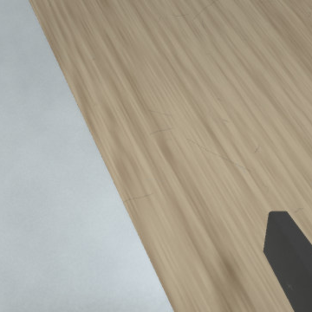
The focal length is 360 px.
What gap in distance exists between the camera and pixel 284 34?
0.678 ft

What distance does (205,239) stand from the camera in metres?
0.158

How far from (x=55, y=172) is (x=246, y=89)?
10.7 cm

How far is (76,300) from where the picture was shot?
0.479 feet

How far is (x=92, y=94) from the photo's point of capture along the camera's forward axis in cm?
18.5

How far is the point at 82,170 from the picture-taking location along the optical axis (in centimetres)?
16.9

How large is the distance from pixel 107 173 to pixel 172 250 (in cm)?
4.7

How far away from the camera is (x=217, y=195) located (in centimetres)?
16.6

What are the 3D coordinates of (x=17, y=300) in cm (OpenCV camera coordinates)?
(-5.7, 6.0, 14.5)

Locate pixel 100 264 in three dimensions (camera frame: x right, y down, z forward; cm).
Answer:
(-2.4, 4.7, 15.2)

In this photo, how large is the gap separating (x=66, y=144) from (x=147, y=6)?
9.9 centimetres

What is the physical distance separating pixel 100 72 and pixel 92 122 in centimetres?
3.1

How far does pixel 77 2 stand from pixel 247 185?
0.475ft

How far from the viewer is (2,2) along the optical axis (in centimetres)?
20.9

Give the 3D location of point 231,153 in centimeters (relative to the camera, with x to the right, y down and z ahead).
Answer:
(3.7, -0.1, 17.5)

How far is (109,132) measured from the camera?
177 millimetres

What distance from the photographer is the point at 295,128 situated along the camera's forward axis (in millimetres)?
182
